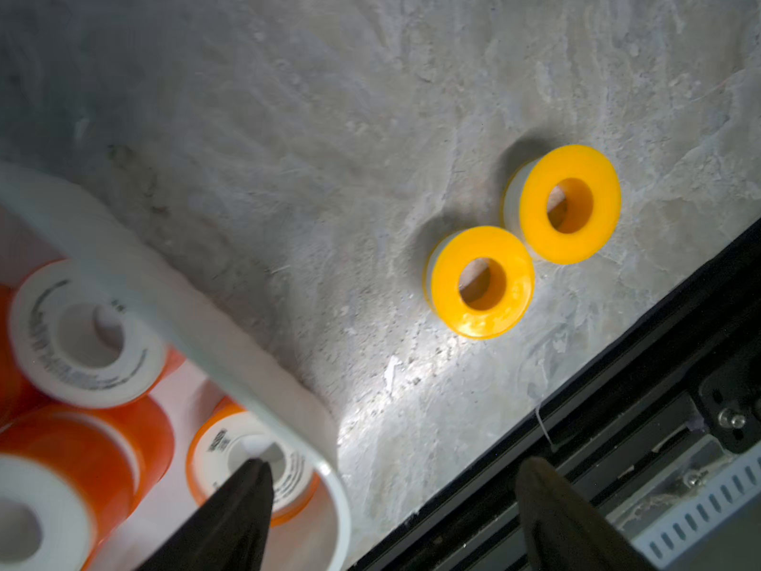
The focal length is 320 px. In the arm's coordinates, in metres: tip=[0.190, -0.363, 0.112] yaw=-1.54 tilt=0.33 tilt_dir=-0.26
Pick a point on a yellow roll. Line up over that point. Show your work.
Yellow roll: at (576, 169)
Going straight down, the gripper lands at: (379, 350)
Offset right in the picture ≈ 0.103 m
Offset up in the picture ≈ 0.096 m
Picture right, in the arm's axes = (cos(yaw), sin(yaw)) = (cos(-1.54), sin(-1.54)) = (0.031, -1.000)
Picture up, in the arm's axes = (-sin(yaw), cos(yaw)) = (1.000, 0.031)
Move = offset right * picture right + offset up * picture up = 0.103 * (0.031, -1.000) + 0.096 * (1.000, 0.031) = (0.099, -0.100) m
New position = tip + move = (0.190, -0.363) + (0.099, -0.100) = (0.289, -0.463) m
Length of the move = sqrt(0.099^2 + (-0.100)^2) = 0.141 m
Lined up to begin with (within 0.02 m)? 0.141 >= 0.02, so no
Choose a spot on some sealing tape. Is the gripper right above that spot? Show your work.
Sealing tape: at (234, 438)
Going straight down, the gripper lands at: (379, 350)
Offset right in the picture ≈ -0.080 m
Offset up in the picture ≈ -0.037 m
Picture right, in the arm's axes = (cos(yaw), sin(yaw)) = (cos(-1.54), sin(-1.54)) = (0.031, -1.000)
Picture up, in the arm's axes = (-sin(yaw), cos(yaw)) = (1.000, 0.031)
Move = offset right * picture right + offset up * picture up = -0.080 * (0.031, -1.000) + (-0.037) * (1.000, 0.031) = (-0.039, 0.079) m
New position = tip + move = (0.190, -0.363) + (-0.039, 0.079) = (0.151, -0.284) m
Length of the move = sqrt((-0.039)^2 + 0.079^2) = 0.088 m
Lined up (within 0.02 m)? 0.088 >= 0.02, so no
